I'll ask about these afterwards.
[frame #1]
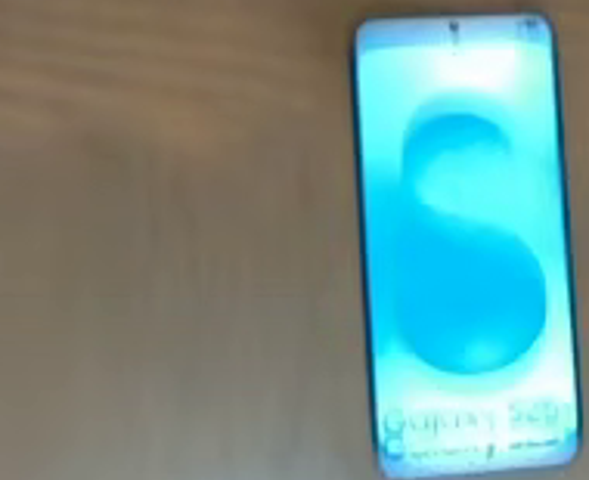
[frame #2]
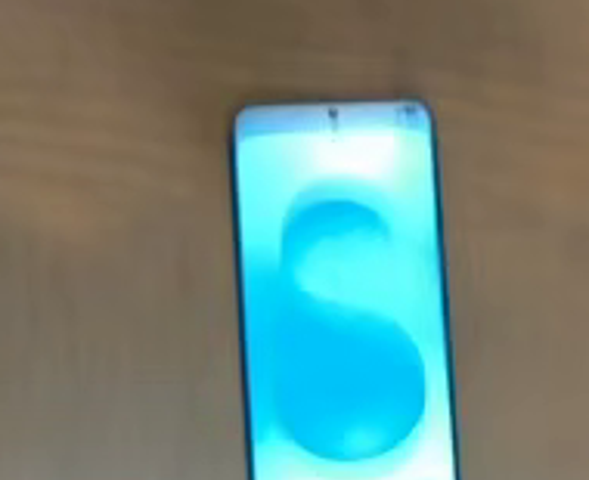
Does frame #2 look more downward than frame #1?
no
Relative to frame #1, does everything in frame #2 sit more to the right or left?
left
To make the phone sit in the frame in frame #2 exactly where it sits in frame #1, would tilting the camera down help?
yes
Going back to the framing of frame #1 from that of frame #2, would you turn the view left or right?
left
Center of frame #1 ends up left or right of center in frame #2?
left
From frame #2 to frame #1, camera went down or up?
down
